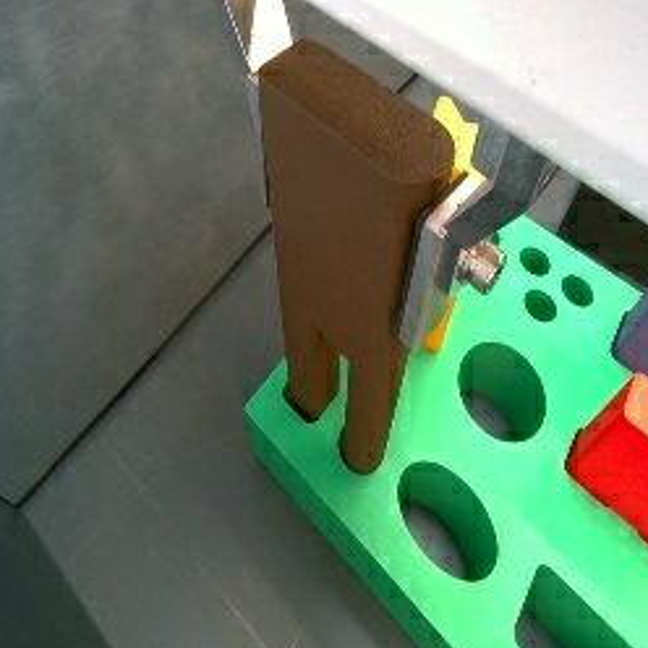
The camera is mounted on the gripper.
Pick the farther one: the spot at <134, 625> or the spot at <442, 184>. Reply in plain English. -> Depth comparison of the spot at <134, 625> and the spot at <442, 184>: the farther is the spot at <134, 625>.
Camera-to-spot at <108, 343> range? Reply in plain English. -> The depth of the spot at <108, 343> is 11.5 in.
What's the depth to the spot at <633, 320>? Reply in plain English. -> In this image, the depth of the spot at <633, 320> is roughly 9.9 in.
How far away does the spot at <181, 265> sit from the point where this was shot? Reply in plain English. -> The distance from the camera to the spot at <181, 265> is 12.8 in.
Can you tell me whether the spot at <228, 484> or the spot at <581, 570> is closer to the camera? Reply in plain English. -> Between the spot at <228, 484> and the spot at <581, 570>, the one more in the foreground is the spot at <581, 570>.
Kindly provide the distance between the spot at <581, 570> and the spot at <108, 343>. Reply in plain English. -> As the crow flies, the spot at <581, 570> to the spot at <108, 343> is 12.2 in.
